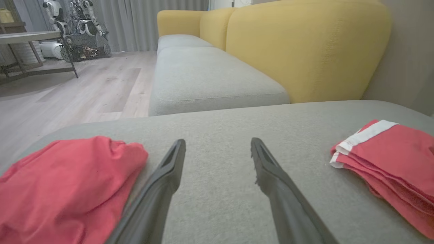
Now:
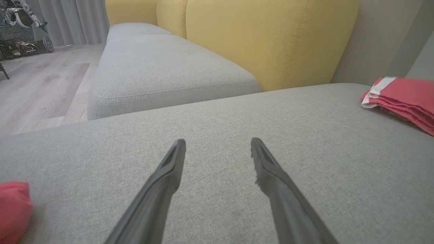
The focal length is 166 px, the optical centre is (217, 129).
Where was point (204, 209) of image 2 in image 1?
[238, 171]
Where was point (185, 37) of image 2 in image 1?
[224, 49]
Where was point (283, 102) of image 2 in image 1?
[305, 113]
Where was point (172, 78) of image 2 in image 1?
[214, 87]
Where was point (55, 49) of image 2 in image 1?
[112, 55]
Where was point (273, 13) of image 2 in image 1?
[306, 35]
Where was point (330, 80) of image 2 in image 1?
[361, 96]
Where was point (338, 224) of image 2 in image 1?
[323, 192]
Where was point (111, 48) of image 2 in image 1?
[164, 59]
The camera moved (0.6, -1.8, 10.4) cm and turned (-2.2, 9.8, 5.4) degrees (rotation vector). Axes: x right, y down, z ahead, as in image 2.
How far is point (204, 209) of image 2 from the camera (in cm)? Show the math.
Match in image 1: (238, 171)
Lens distortion: small
With the camera's turn undone = (238, 171) rotated by (2.2, -9.8, -5.4) degrees = (213, 163)
Disparity in y = 163 - 209 = -46 px
Pixels from centre = 163 - 129 = 34 px
Depth = (focal length * move down - pixels from centre * move ahead) / disparity = (166 * (-1.8) - 34 * 10.4) / (-46) = (-298.8 - 353.6) / (-46) = -652.4 / (-46) = 14.2 cm
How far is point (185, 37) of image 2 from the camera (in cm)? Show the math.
Match in image 1: (224, 49)
Lens distortion: small
With the camera's turn undone = (224, 49) rotated by (2.2, -9.8, -5.4) degrees = (187, 41)
Disparity in y = 41 - 37 = 4 px, too small to triangulate
Estimated depth ~ 140.2 cm
